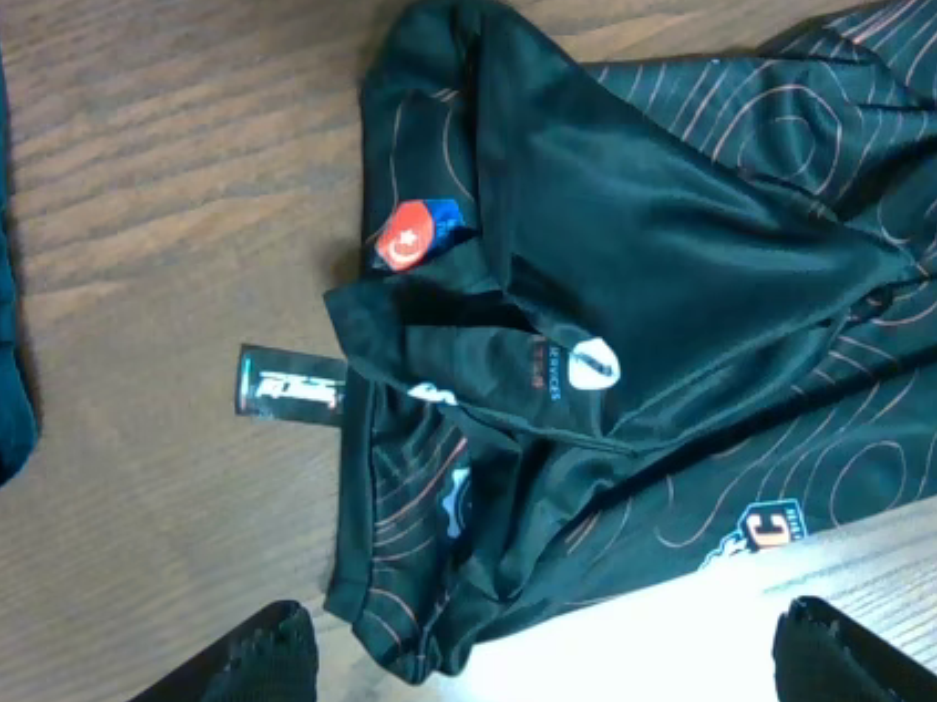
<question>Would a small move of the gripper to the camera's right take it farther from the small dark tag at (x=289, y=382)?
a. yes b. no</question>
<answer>a.</answer>
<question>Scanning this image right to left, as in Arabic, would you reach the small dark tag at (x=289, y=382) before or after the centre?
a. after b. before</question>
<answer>a.</answer>
